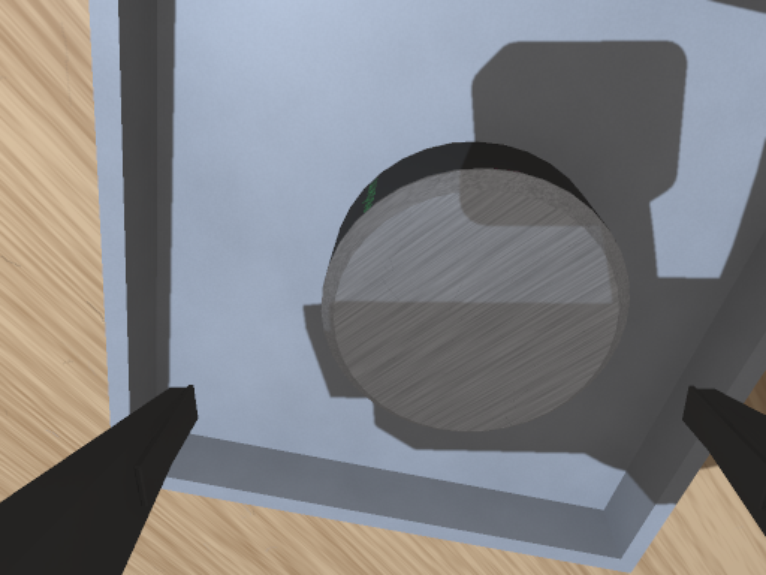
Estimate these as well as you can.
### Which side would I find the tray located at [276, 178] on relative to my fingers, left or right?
left

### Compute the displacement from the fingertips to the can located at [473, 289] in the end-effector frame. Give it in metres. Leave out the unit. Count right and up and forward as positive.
+0.011, +0.014, +0.033

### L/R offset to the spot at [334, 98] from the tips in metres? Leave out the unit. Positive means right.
-0.027

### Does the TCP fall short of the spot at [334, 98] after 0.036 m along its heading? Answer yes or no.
yes

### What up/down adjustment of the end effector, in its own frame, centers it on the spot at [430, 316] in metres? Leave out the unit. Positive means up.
+0.006

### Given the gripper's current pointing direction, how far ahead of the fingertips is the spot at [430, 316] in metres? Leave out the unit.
0.034

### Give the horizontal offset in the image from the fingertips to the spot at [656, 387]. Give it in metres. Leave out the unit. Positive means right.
+0.085

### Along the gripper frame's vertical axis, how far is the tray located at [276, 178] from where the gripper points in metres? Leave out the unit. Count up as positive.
+0.038

